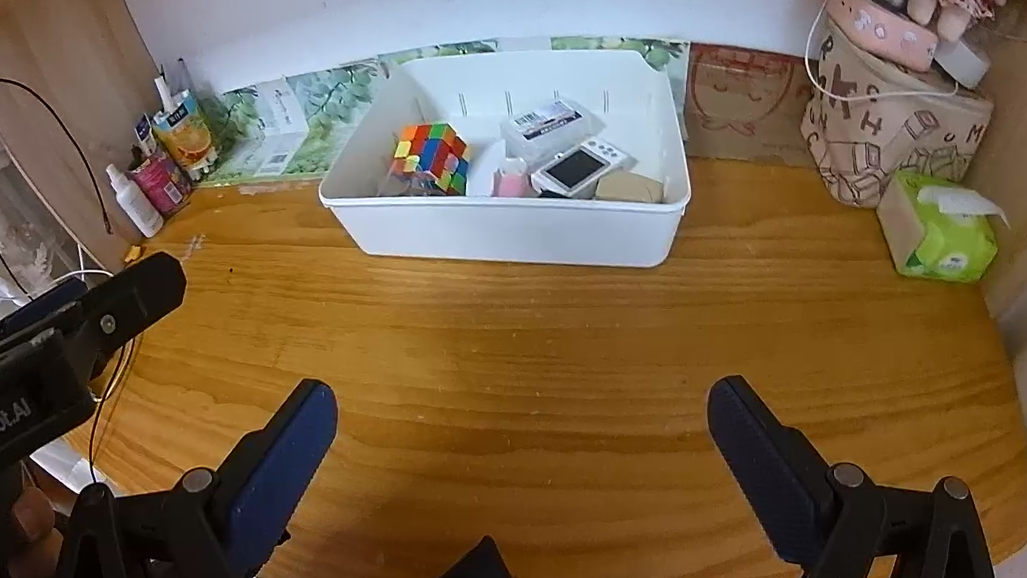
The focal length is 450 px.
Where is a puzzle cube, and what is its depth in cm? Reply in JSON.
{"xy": [431, 154], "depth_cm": 40.4}
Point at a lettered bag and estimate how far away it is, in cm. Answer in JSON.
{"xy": [884, 140], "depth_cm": 32.1}
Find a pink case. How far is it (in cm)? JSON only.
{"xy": [848, 0], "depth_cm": 29.4}
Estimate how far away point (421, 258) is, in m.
0.416
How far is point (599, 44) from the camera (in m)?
0.454
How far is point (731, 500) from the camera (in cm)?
24.9
